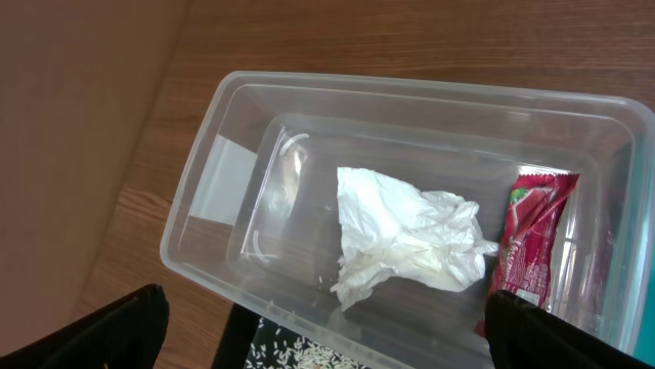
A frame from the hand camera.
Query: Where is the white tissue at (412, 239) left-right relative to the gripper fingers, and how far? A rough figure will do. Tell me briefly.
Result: For the white tissue at (412, 239): 69 mm right.
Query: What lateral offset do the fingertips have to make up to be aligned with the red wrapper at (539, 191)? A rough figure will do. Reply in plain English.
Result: 165 mm right to line up with the red wrapper at (539, 191).
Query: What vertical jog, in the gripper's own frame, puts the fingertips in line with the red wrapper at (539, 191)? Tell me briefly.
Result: The gripper should go 44 mm down.
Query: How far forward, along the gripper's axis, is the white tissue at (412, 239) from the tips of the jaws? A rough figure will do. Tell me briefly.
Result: Approx. 152 mm.
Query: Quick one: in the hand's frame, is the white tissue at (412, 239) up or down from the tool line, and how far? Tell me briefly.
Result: Move the gripper 85 mm down.
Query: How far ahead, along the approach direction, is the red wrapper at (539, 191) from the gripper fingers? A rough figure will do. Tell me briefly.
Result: 158 mm forward.
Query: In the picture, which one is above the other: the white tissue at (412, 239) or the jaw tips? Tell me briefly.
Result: In the picture, the white tissue at (412, 239) is above the jaw tips.
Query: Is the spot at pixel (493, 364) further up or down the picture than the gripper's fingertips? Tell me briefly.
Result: In the picture, the spot at pixel (493, 364) appears further down.
